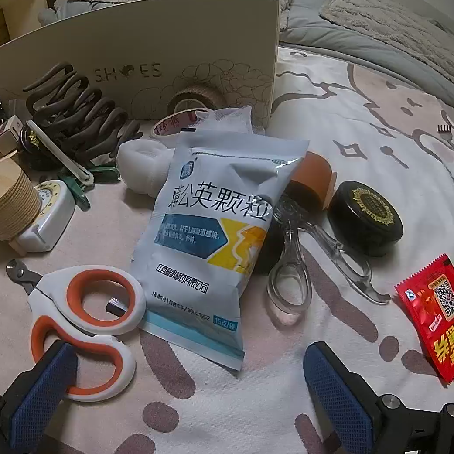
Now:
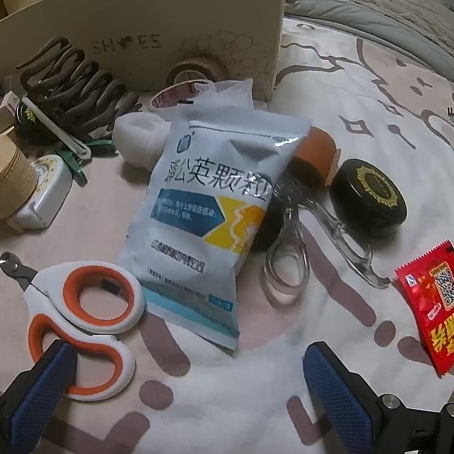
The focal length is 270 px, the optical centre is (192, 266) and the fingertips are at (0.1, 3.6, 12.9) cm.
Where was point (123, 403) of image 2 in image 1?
[126, 423]
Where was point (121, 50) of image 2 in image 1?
[122, 79]
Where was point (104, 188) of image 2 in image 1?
[107, 213]
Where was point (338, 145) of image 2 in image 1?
[333, 168]
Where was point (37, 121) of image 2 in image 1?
[41, 145]
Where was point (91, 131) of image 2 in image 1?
[93, 158]
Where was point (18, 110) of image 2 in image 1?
[22, 134]
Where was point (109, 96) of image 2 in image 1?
[112, 123]
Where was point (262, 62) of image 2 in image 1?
[258, 90]
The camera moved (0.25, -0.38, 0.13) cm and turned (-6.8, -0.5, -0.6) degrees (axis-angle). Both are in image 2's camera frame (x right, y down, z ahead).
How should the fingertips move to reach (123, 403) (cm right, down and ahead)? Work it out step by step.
In image 1: (126, 423)
Lens distortion: too large to triangulate
Depth ≈ 9.1 cm
Right of the camera ≈ -2.6 cm
Down from the camera ≈ 5.2 cm
Offset = (right, down, depth) − fingertips = (-2.6, 5.2, 9.1) − (0.1, 3.6, 12.9) = (-2.7, 1.6, -3.8) cm
If I closed now, would that point be between the fingertips? maybe
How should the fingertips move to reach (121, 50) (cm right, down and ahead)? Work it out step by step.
In image 1: (122, 79)
Lens distortion: too large to triangulate
Depth ≈ 16.1 cm
Right of the camera ≈ -5.8 cm
Down from the camera ≈ -17.5 cm
Offset = (right, down, depth) − fingertips = (-5.8, -17.5, 16.1) − (0.1, 3.6, 12.9) = (-5.9, -21.1, 3.2) cm
If I closed now, would that point be between the fingertips? no
